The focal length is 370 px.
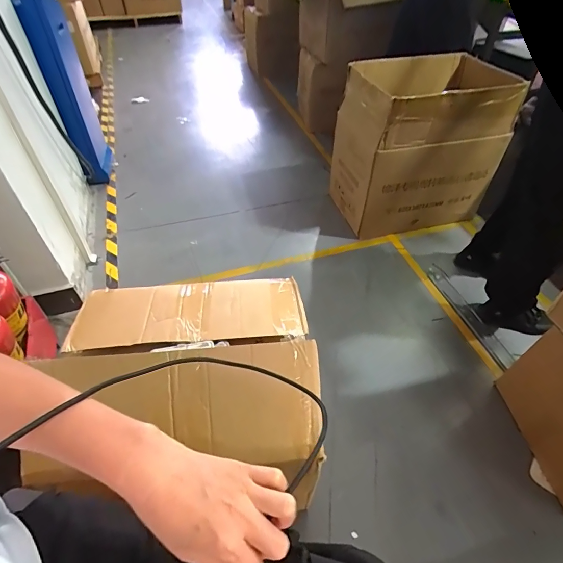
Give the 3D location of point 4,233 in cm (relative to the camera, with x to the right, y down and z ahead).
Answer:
(-83.3, -14.3, 111.0)

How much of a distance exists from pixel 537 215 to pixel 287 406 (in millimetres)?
979

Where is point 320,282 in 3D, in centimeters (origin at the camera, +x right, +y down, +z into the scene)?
(15.3, 0.5, 144.6)

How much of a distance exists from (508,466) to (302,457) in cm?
71.4

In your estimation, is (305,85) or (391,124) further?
(305,85)

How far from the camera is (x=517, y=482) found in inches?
38.45

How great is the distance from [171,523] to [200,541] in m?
0.03

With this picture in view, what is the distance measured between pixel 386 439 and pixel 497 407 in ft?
1.19

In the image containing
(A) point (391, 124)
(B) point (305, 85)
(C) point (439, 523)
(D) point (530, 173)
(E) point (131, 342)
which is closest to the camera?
(E) point (131, 342)

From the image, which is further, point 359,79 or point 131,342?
point 359,79

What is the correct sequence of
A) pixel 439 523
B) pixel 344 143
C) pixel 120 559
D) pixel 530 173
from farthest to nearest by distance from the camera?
1. pixel 344 143
2. pixel 530 173
3. pixel 439 523
4. pixel 120 559

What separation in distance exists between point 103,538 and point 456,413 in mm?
1018

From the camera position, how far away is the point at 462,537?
0.89 metres

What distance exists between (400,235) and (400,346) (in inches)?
24.12

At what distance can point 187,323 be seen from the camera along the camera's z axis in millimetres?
776

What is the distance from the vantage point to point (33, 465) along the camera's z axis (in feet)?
1.91

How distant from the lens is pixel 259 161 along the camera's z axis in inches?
90.49

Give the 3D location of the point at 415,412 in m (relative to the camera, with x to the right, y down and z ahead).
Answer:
(0.403, 0.392, 1.108)

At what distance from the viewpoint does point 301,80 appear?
2337 mm

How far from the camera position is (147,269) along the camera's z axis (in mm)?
1604

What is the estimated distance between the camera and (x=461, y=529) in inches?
35.64

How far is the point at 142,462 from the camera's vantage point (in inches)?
11.33

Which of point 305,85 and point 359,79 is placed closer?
point 359,79
